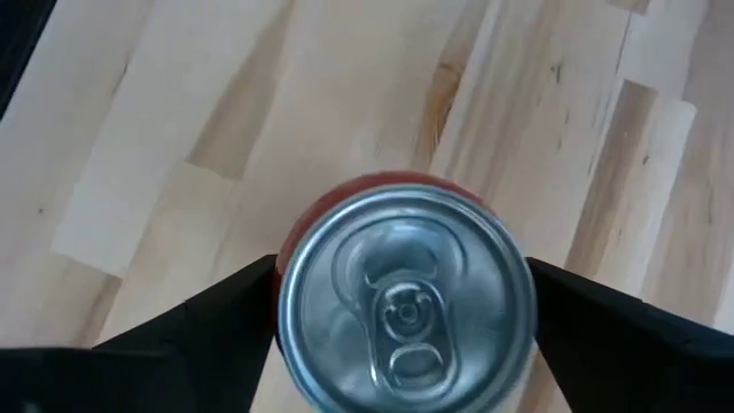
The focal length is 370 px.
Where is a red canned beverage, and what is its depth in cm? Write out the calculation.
Location: (406, 299)
Opposite edges: (280, 291), (533, 291)
Apparent size = 533 - 280 = 253 px
True size: about 5.5 cm
Depth = focal length * true size / apparent size = 370 * 5.5 / 253 = 8.0 cm
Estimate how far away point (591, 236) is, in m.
0.205
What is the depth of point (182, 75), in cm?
20.5
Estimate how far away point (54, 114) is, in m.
0.202
